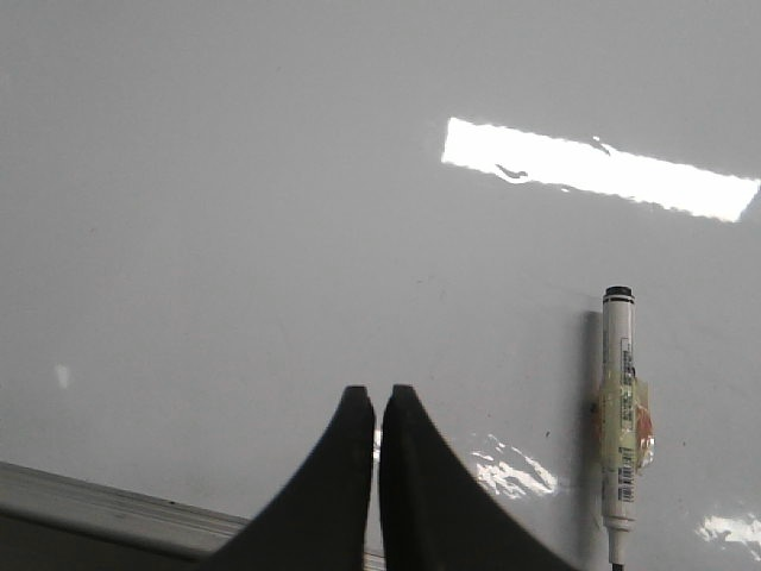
Question: how far forward along the tool axis is the marker located at (620,380) relative to the finger tips
Answer in cm.
Answer: 15.4

Question: What is the lateral distance, with direction, from the gripper tips to the marker located at (620,380)? Answer in cm. Positive means right.
Answer: 12.1

